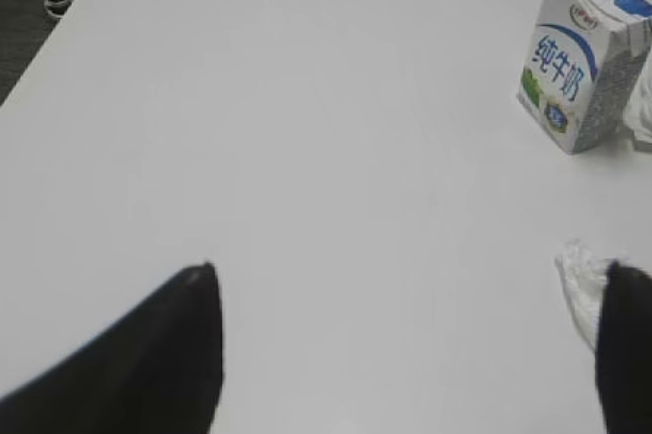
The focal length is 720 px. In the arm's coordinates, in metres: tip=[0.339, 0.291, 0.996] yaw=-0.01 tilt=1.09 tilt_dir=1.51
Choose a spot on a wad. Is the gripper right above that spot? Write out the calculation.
Wad: at (581, 282)
Going straight down, the gripper lands: below the image
Offset right in the image ≈ 0.127 m
Offset up in the image ≈ 0.155 m
Image right, in the arm's axes = (cos(yaw), sin(yaw)) = (cos(-0.01), sin(-0.01)) = (1.000, -0.010)
Image up, in the arm's axes = (-sin(yaw), cos(yaw)) = (0.010, 1.000)
Move = offset right × image right + offset up × image up = 0.127 × (1.000, -0.010) + 0.155 × (0.010, 1.000) = (0.129, 0.154) m
New position = tip + move = (0.339, 0.291) + (0.129, 0.154) = (0.468, 0.445) m
Length of the move = √(0.129² + 0.154²) = 0.201 m
Lined up (within 0.02 m)? 0.201 ≥ 0.02, so no
